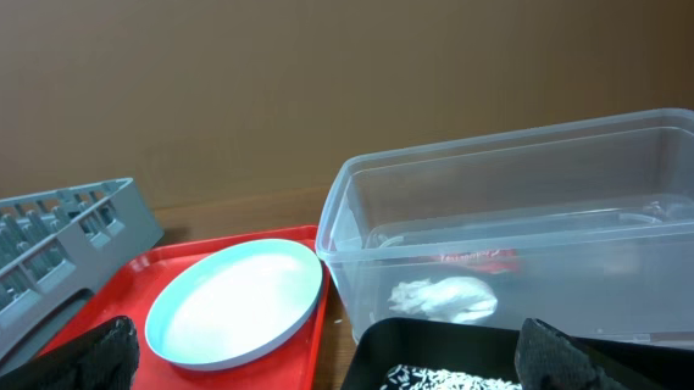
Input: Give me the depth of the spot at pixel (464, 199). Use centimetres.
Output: 43.5
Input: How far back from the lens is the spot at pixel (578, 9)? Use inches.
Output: 19.5
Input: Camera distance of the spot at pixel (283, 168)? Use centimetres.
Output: 65.0
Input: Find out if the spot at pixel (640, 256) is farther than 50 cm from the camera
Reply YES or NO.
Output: NO
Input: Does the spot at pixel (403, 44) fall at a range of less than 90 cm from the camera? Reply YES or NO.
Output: YES
